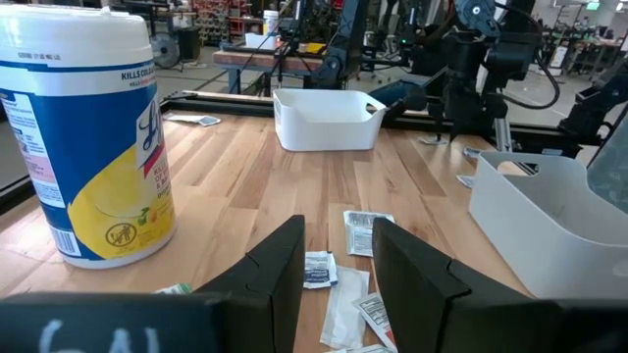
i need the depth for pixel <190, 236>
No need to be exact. 0.35 m
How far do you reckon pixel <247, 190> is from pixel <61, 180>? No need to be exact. 0.22 m
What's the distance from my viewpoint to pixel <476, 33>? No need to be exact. 0.55 m
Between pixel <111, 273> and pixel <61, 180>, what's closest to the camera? pixel <61, 180>
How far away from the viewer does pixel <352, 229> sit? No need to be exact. 0.38 m
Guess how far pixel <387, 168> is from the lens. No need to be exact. 0.54 m
